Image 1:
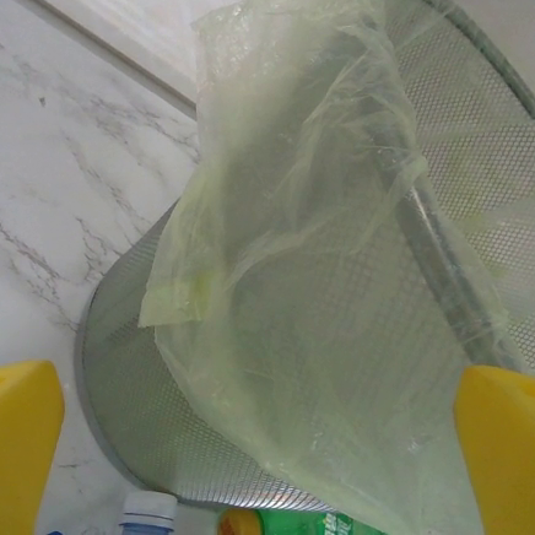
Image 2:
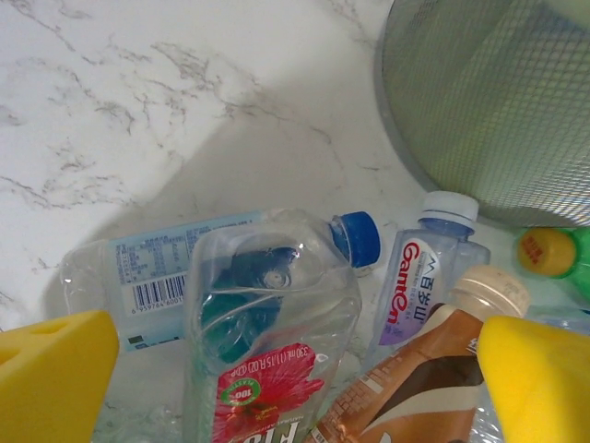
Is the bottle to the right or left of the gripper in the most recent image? right
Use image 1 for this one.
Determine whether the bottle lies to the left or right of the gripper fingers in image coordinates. left
